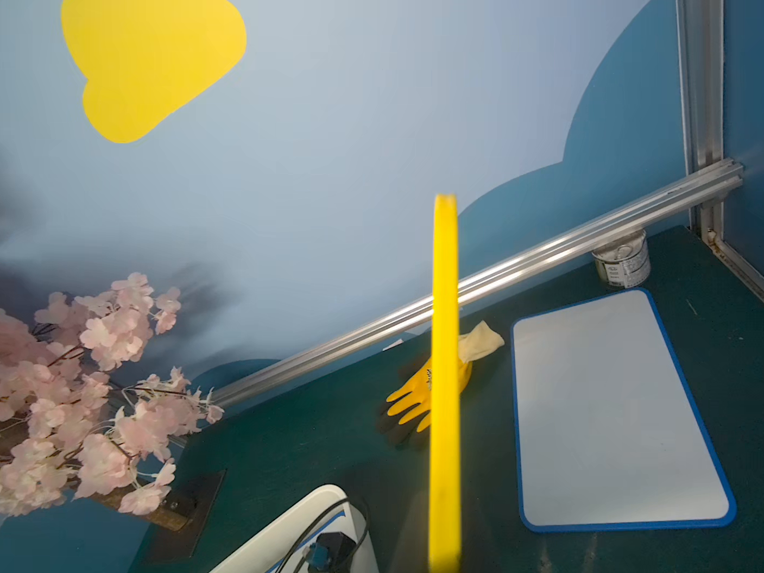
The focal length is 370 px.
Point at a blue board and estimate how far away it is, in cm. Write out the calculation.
Location: (621, 411)
Opposite edges: (616, 292), (629, 529)
Apparent size = √((629 − 616)² + (529 − 292)²) = 237 px
Physical size ≈ 31.1 cm
Distance from the camera = focal length × physical size ÷ apparent size = 370 × 31.1 ÷ 237 = 48.6 cm
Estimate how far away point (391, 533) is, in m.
0.507
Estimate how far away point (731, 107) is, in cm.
44.4
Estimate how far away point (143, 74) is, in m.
0.461
